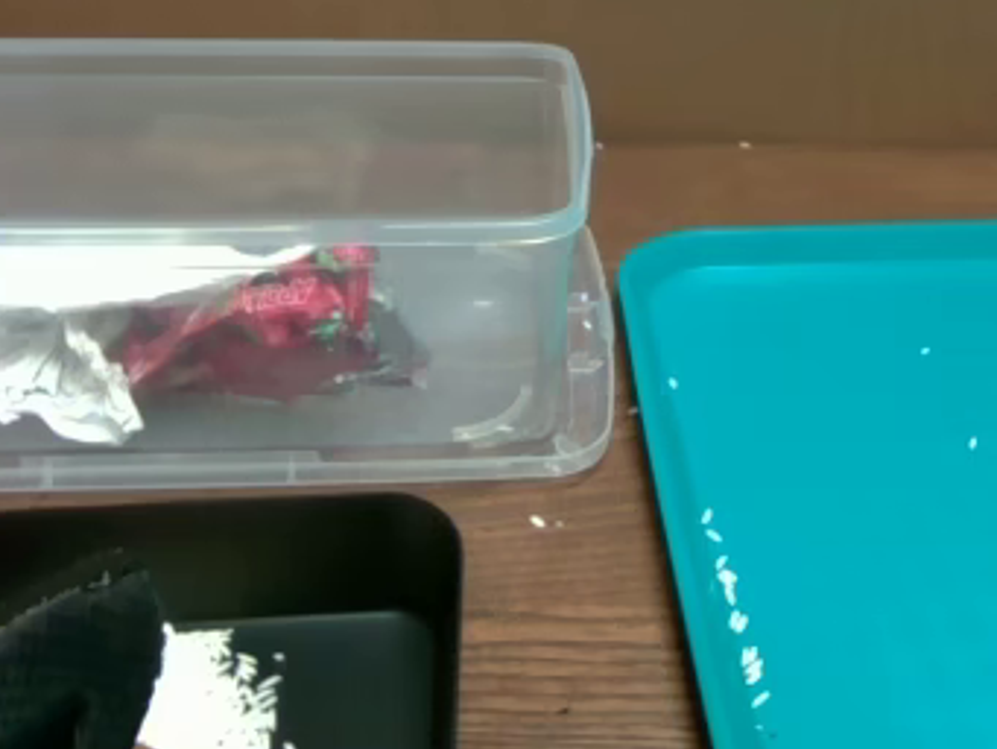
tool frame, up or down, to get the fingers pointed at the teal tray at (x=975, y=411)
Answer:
down
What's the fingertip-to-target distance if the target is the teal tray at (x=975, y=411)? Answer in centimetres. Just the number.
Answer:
32
